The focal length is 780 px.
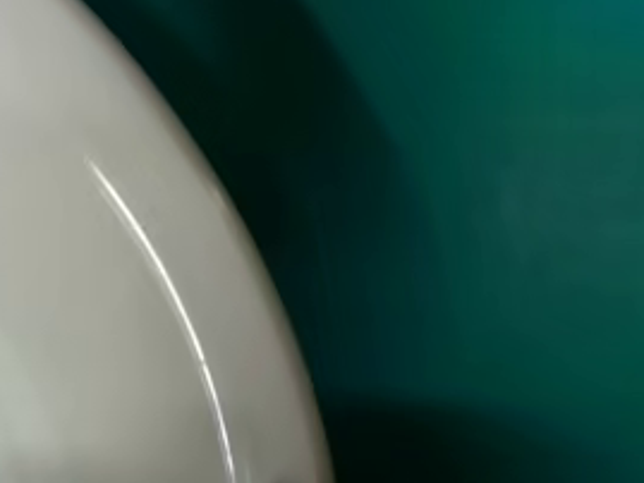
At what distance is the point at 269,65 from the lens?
0.095 m

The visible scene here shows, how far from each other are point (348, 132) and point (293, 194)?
0.010 meters

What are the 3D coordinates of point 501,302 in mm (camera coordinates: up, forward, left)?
(-8, 97, -22)

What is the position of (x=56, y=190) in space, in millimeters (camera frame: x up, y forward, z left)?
(6, 97, 33)

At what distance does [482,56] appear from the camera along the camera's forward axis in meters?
0.093

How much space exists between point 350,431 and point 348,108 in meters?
0.041

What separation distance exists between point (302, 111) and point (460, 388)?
40 millimetres

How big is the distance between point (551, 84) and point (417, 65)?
0.052 ft

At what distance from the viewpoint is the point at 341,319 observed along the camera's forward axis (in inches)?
3.87

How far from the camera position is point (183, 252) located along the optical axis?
3.77 inches

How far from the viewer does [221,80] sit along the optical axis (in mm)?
96

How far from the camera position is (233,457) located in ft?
0.320

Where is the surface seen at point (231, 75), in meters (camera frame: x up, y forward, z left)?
(0.020, 0.095, 0.011)

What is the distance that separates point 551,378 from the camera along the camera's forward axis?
0.097 metres

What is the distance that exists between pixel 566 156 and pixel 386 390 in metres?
0.036

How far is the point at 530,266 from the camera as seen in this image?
0.096 metres

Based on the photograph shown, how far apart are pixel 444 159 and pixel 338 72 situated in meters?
0.016

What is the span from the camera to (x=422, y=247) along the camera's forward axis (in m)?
0.096
